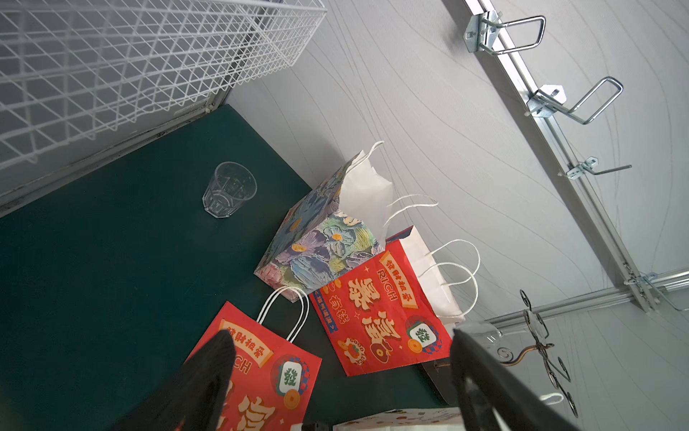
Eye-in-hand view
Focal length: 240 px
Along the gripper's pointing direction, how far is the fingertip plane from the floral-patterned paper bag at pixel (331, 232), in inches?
about 10.5 in
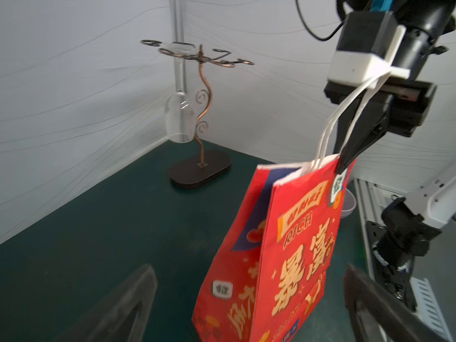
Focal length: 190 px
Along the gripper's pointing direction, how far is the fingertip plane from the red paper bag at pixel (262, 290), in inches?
about 1.5 in
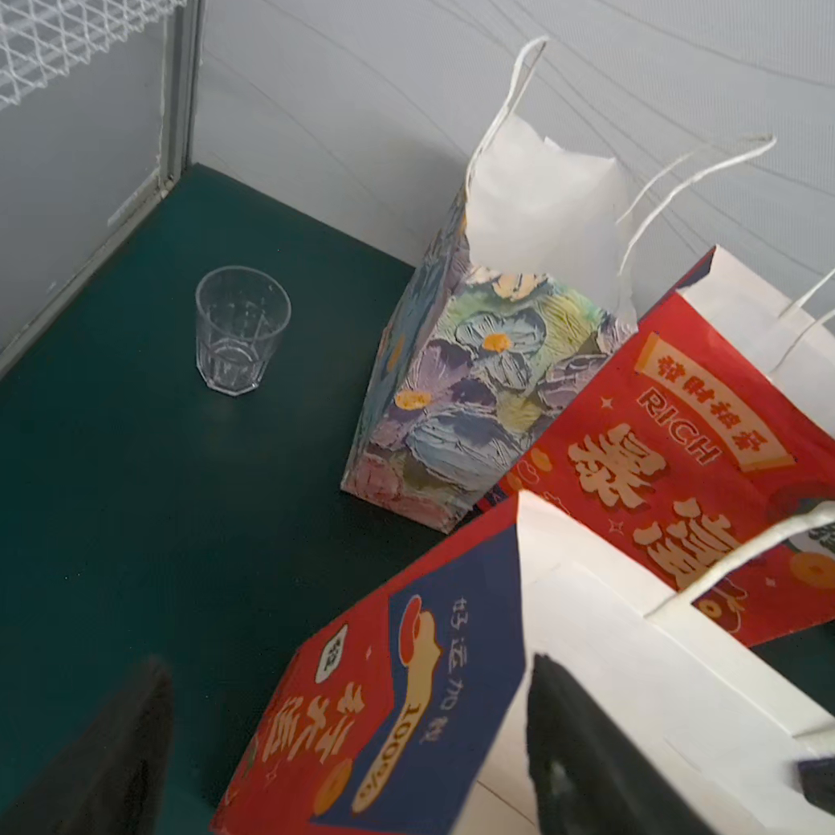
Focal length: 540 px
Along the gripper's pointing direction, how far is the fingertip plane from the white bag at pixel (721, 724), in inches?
about 2.5 in
